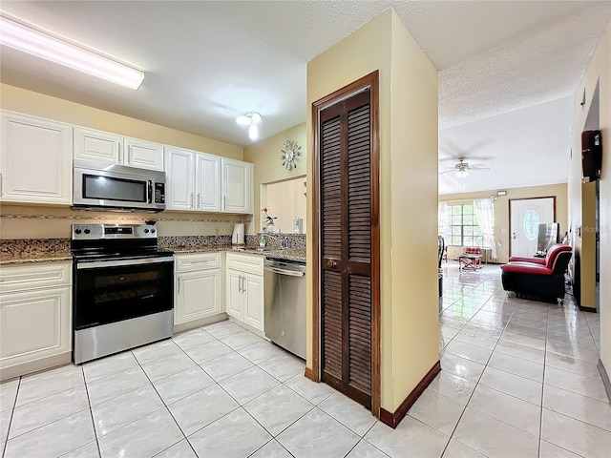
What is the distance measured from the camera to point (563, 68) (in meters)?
2.35

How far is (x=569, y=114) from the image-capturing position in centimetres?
340

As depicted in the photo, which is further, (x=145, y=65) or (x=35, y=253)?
(x=35, y=253)

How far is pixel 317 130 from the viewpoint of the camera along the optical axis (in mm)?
2041

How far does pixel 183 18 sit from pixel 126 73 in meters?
0.89

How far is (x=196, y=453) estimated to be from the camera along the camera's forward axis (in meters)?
1.40

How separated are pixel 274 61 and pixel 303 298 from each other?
1.95 m

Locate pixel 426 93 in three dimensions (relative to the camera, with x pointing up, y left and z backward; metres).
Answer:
(1.02, -0.91, -2.01)

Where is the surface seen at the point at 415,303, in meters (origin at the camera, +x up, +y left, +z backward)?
(-0.52, -0.77, -1.87)

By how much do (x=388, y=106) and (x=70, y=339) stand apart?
124 inches

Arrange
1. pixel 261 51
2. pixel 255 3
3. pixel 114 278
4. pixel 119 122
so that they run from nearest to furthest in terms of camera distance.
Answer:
1. pixel 255 3
2. pixel 261 51
3. pixel 114 278
4. pixel 119 122

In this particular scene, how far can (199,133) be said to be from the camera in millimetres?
3666

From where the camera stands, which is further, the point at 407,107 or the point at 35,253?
the point at 35,253

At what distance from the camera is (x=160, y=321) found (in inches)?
111

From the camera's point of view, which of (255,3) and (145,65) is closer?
(255,3)

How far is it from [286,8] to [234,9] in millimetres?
318

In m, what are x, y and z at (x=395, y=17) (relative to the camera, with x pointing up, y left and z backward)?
(1.29, -0.55, -1.63)

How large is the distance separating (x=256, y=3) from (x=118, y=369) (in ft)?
9.50

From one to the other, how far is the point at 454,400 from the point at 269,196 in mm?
3221

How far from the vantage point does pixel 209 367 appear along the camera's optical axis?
89.7 inches

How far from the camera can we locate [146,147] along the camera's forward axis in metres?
3.03

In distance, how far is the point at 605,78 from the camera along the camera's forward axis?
187cm

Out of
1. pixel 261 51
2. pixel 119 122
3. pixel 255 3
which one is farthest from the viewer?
pixel 119 122
